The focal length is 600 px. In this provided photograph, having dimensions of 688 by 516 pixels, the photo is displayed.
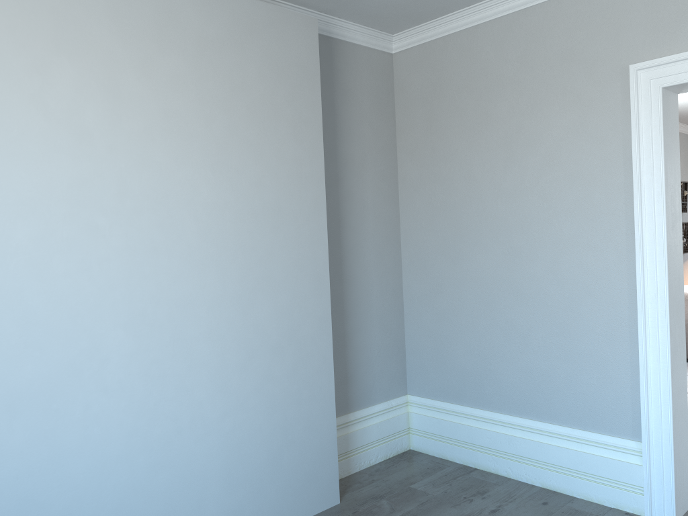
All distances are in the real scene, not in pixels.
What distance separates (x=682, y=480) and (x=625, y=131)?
5.69ft

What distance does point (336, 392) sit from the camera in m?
3.59

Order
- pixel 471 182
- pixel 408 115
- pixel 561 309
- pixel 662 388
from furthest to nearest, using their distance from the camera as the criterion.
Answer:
pixel 408 115, pixel 471 182, pixel 561 309, pixel 662 388

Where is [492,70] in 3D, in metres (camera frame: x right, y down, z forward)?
(0.86, -1.07, 3.45)

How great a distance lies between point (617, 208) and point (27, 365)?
107 inches

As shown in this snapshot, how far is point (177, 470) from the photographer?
8.42 ft

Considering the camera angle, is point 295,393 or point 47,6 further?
point 295,393

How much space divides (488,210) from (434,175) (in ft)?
1.52

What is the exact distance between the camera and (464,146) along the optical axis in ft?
11.9

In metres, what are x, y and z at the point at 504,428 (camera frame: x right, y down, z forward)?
(0.94, 1.02, 3.49)

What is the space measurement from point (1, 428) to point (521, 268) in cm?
261

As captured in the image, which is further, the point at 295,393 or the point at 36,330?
the point at 295,393

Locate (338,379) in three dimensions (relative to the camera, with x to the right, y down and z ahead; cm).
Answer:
(-3, 76, 361)

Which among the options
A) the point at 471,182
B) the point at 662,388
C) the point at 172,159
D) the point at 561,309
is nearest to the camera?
the point at 172,159

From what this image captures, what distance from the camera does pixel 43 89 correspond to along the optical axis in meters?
2.22

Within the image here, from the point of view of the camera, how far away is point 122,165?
242cm

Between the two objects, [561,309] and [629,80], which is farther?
[561,309]

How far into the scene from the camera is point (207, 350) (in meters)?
2.68

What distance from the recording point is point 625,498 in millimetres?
2981

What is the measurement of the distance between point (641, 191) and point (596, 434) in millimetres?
1266

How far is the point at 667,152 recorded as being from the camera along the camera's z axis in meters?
2.83

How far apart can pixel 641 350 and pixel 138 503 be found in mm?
2398

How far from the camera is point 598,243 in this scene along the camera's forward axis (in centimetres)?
306
